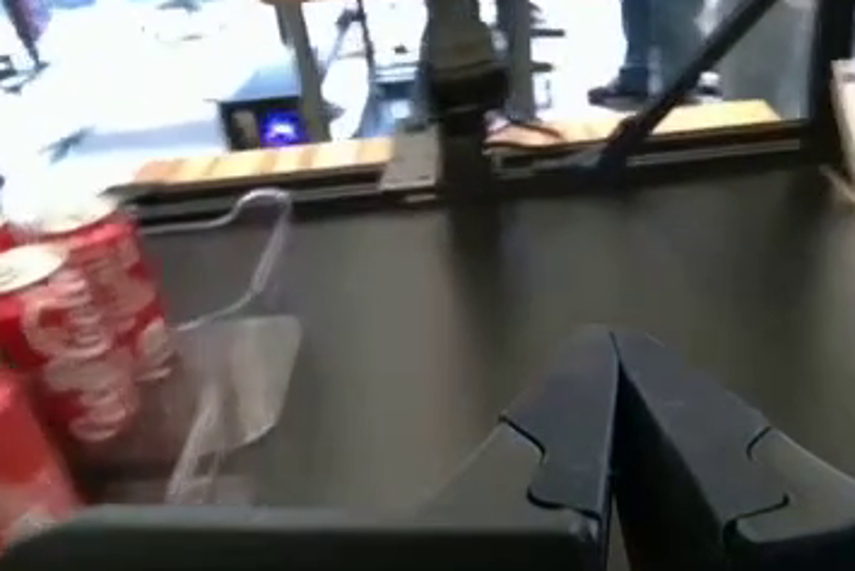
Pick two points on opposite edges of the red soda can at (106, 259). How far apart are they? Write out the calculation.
True size ≈ 12.8 cm
Opposite edges: (67, 205), (175, 353)
Size in the image = √((175 - 67)² + (353 - 205)²) = 183 px
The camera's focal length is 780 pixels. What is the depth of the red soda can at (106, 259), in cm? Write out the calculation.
Depth = focal length · true size / size in the image = 780 · 12.8 / 183 = 54.6 cm
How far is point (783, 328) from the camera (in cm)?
57.8
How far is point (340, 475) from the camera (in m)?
0.486
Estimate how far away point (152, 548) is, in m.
0.035
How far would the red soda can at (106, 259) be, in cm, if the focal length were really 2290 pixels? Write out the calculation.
Depth = focal length · true size / size in the image = 2290 · 12.8 / 183 = 160.2 cm
